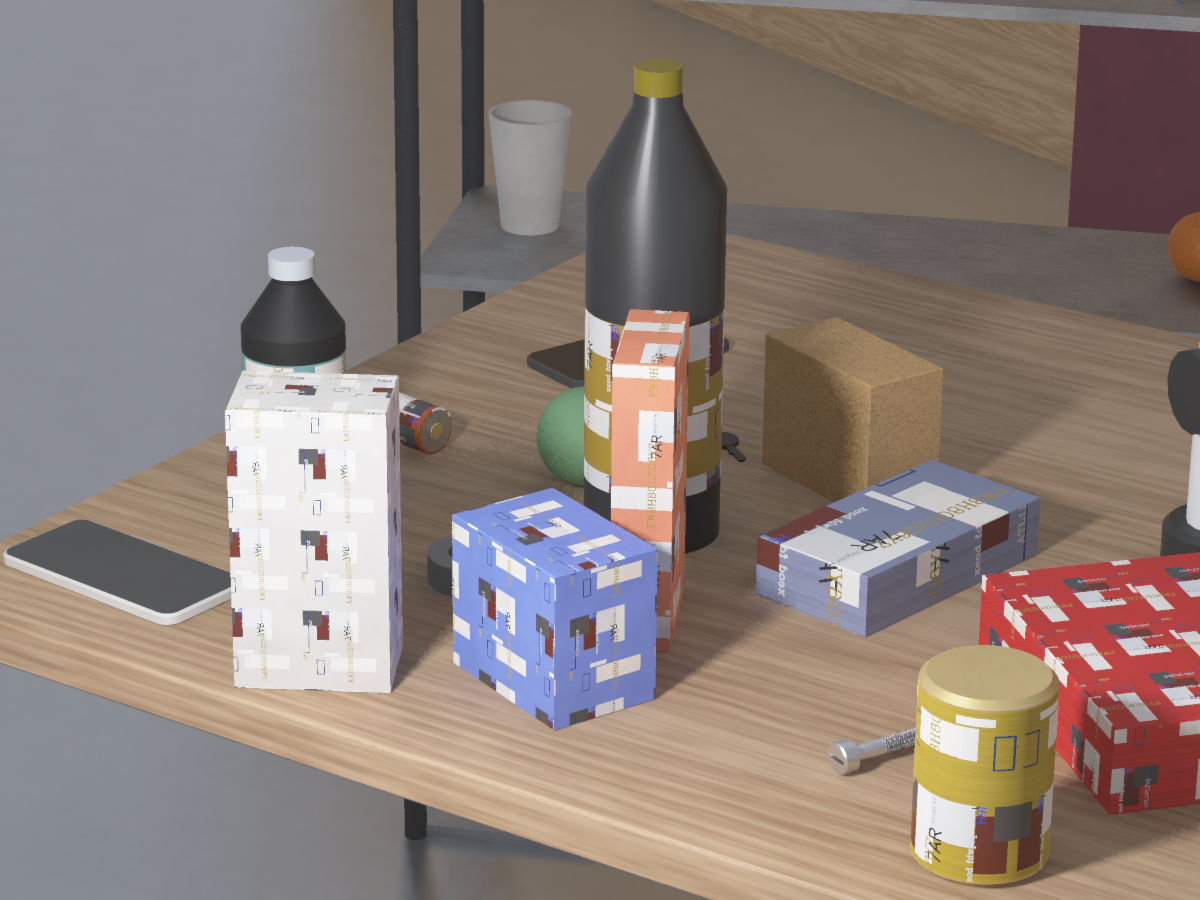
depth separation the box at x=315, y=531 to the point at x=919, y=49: 11.7 ft
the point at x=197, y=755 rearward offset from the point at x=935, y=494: 4.4 ft
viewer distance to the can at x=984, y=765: 6.1 ft
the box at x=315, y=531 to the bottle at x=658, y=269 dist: 1.0 ft
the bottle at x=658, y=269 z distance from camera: 7.2 ft
